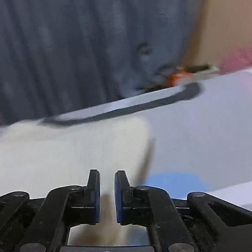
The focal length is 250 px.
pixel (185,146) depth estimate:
23.7 centimeters
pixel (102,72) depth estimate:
115.8 centimeters
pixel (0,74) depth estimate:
114.0 centimeters
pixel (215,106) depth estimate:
28.0 centimeters
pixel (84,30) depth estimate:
106.7 centimeters
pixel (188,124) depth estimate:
26.6 centimeters
